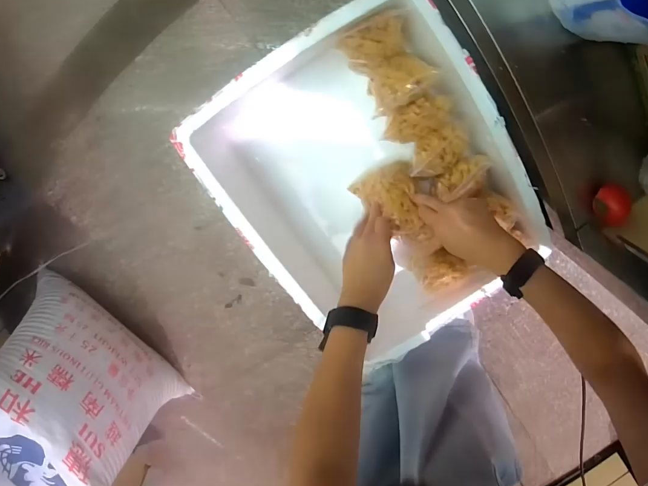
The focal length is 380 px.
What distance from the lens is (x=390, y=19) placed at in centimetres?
40.8

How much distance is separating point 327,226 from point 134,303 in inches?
17.16

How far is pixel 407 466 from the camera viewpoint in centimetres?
37.5

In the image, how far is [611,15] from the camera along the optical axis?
0.912ft

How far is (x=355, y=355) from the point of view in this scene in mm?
392

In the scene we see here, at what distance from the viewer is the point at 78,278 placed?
0.671 metres

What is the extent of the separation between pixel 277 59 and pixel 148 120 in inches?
11.79

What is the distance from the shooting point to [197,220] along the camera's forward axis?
0.628 metres

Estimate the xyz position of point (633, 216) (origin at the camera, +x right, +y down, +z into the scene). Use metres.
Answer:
(0.481, -0.038, 0.436)

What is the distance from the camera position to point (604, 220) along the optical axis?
45.4 centimetres

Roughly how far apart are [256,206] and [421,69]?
32.7 cm

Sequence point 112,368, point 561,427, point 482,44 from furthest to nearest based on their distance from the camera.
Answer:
point 561,427, point 112,368, point 482,44

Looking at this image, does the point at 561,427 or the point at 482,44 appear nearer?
the point at 482,44

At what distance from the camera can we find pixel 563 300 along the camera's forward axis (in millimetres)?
349

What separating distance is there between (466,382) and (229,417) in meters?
0.584

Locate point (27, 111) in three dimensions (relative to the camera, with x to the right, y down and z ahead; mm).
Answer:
(-591, -249, 527)

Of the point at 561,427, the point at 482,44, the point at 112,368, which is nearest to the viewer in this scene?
the point at 482,44

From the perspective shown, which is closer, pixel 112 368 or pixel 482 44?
pixel 482 44

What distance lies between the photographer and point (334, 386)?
365mm

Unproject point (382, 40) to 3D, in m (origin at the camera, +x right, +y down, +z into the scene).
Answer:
(0.071, -0.260, 0.427)

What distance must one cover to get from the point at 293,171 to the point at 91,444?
559mm

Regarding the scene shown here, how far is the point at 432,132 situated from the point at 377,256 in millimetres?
186
